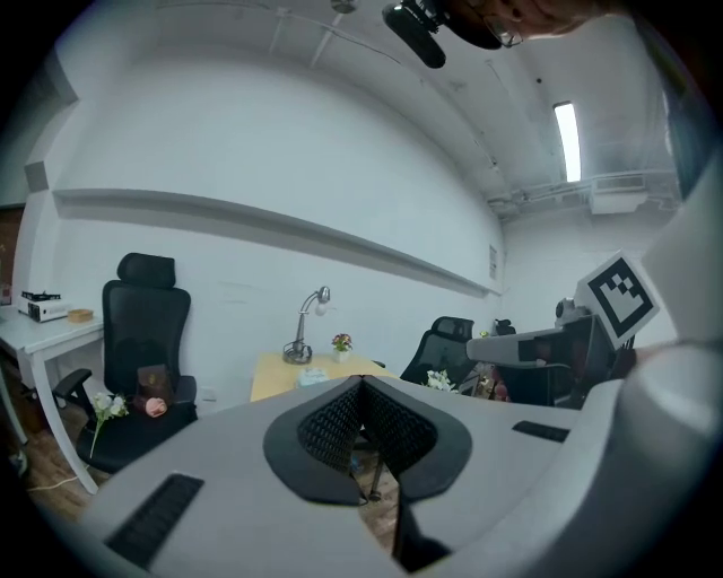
Prompt: Does the spot at (440, 324) appear closer to the camera than the spot at (429, 247) in this picture? True or false?
Response: True.

Prompt: Work out how far the spot at (349, 143) is from the camera's viewpoint. [m]
Response: Maybe 1.07 m.

Prompt: depth from camera for the spot at (394, 157)
[m]
Response: That's 1.31 m.

Prompt: How far back from the lens is the spot at (473, 384) in m?
Response: It's about 1.37 m away.

Prompt: Camera-to-spot at (455, 329) range in m?
Response: Estimated at 1.19 m.

Prompt: Need depth of the spot at (487, 327) from the camera. [m]
Response: Its depth is about 2.74 m.

